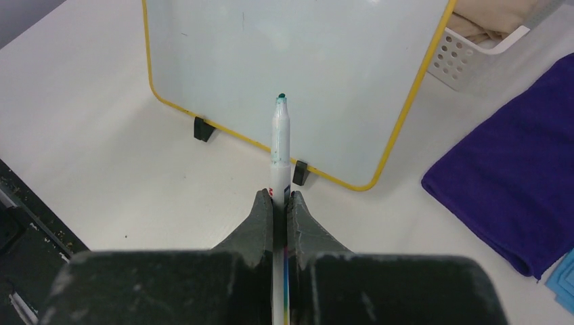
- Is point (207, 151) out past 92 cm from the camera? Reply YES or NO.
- NO
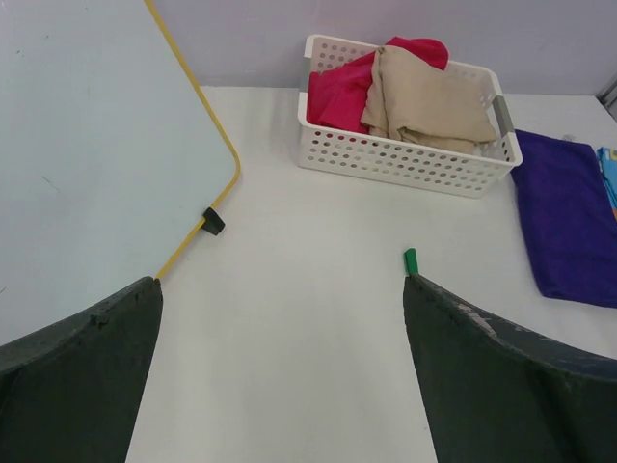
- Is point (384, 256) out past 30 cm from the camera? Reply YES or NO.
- YES
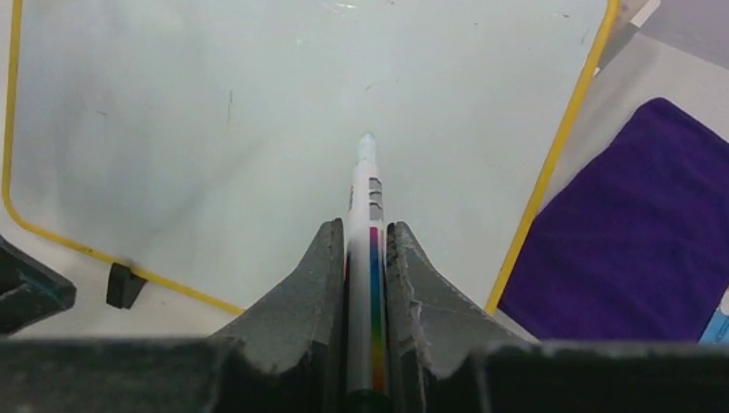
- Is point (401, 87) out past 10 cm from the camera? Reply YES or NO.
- YES
